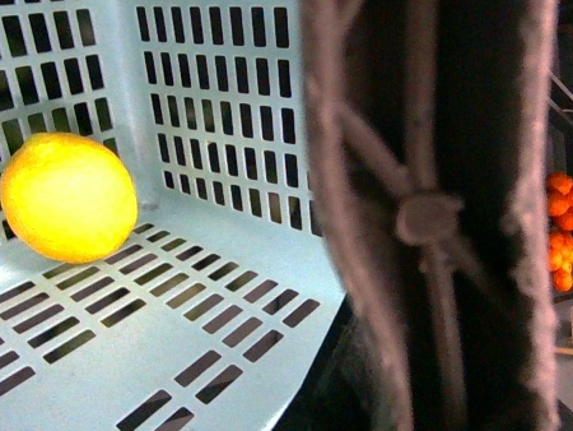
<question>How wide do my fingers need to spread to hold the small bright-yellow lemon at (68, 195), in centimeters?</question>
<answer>7.2 centimeters</answer>
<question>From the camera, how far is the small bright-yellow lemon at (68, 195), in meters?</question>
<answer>0.257 meters</answer>
